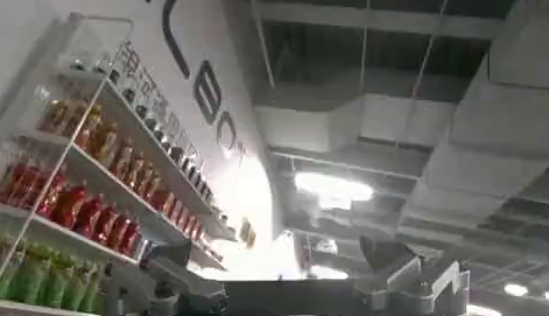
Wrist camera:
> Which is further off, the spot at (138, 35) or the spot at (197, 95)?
the spot at (197, 95)
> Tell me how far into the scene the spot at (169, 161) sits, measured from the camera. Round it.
2.4 metres
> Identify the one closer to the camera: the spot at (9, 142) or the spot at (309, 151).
the spot at (9, 142)
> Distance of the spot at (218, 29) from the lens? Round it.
3.6 metres
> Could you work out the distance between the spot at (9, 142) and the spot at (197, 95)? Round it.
2.0 metres
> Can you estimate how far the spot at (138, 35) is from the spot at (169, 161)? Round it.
0.8 metres
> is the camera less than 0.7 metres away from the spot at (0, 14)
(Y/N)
N
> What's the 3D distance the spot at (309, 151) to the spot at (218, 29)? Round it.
2.7 metres
